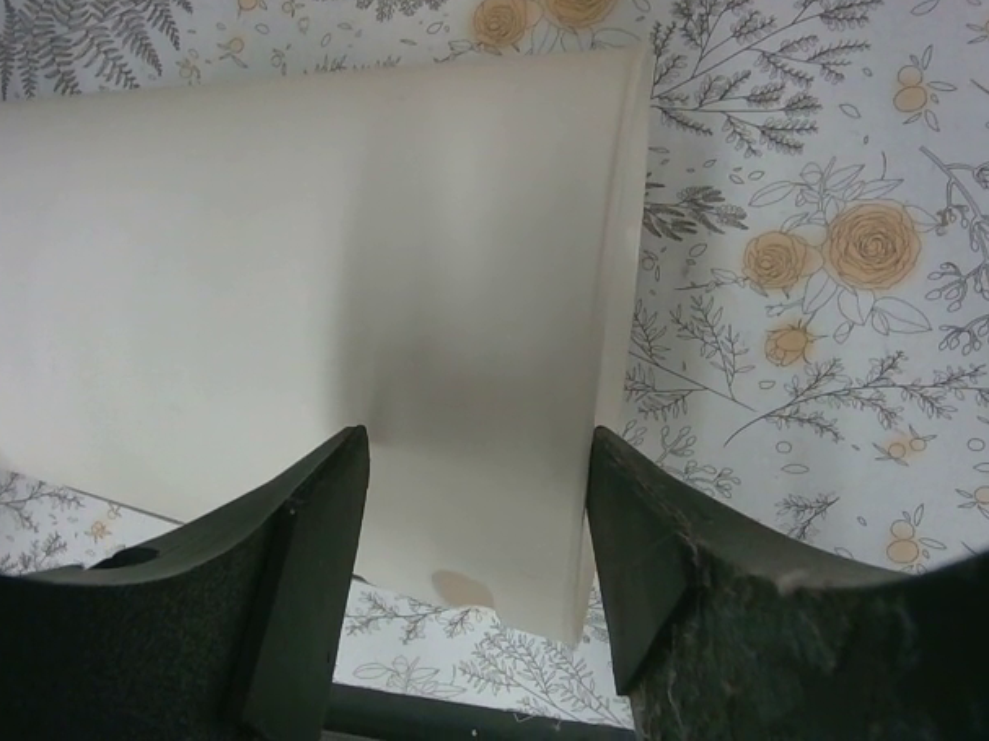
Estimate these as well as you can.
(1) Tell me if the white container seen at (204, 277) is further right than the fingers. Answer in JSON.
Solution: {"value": false}
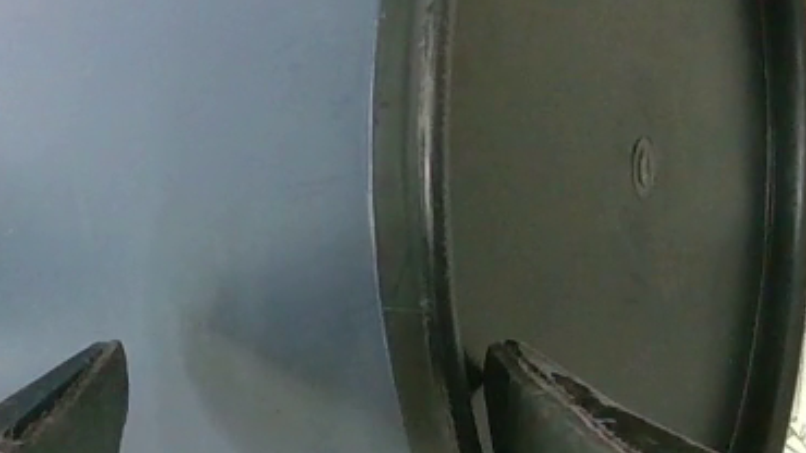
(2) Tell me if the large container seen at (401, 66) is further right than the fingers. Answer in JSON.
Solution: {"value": true}
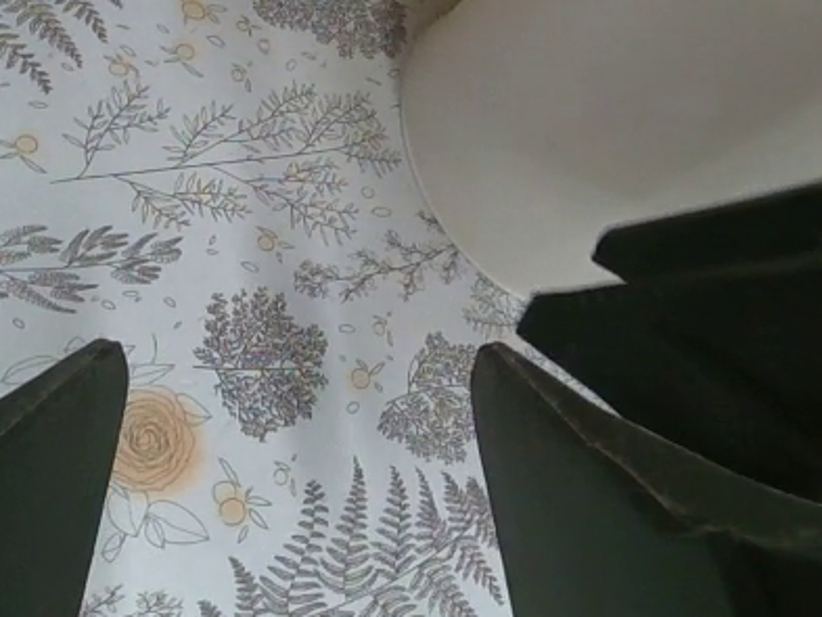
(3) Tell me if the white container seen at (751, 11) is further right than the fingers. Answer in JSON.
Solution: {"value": true}
